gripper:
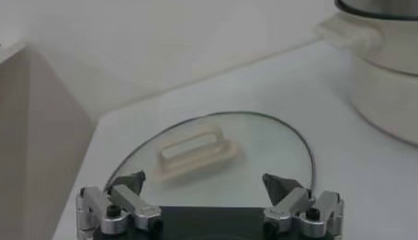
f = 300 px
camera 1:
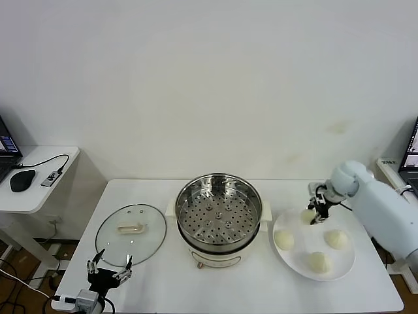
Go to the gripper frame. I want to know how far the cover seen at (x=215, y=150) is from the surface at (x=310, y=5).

39.8 cm.

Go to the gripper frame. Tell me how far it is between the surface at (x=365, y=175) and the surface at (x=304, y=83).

22.1 cm.

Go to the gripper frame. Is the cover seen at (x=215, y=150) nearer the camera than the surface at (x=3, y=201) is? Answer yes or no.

Yes.

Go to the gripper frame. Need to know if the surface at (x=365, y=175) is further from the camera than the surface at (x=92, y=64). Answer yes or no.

No.

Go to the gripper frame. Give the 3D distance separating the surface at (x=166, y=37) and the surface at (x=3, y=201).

61.0 cm.

